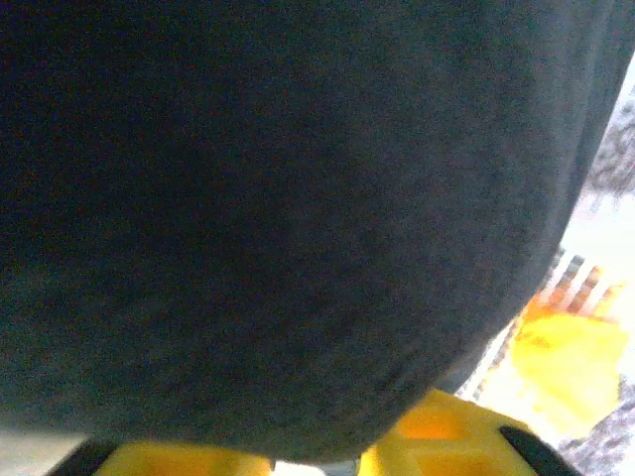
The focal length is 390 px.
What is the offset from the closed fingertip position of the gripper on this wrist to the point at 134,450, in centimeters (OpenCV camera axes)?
(-2.7, -0.3, -3.7)

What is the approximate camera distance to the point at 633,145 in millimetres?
397

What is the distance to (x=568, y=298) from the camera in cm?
28.6

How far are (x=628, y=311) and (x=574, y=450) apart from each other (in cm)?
40.4

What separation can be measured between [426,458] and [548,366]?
0.884ft

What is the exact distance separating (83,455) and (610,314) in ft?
1.038

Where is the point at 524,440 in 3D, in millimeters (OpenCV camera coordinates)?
(33, 31, 60)

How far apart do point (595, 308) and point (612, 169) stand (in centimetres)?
23.7

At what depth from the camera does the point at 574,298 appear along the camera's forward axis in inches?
11.15

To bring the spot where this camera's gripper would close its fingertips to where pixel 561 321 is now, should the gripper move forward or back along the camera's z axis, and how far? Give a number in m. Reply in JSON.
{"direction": "forward", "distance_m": 0.179}

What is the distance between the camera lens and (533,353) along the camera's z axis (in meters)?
0.282

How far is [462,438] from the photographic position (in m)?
0.060

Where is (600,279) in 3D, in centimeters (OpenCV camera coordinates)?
(20.3, 2.6, 27.0)

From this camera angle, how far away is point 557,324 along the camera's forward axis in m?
0.274

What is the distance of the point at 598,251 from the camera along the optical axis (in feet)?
0.900

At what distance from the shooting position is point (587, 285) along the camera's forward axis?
27.7 cm

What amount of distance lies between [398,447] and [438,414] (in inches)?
0.57

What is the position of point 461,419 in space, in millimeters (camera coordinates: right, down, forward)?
(25, 30, 65)

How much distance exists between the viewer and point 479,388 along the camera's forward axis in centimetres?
34.5

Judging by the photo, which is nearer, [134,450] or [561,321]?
[134,450]
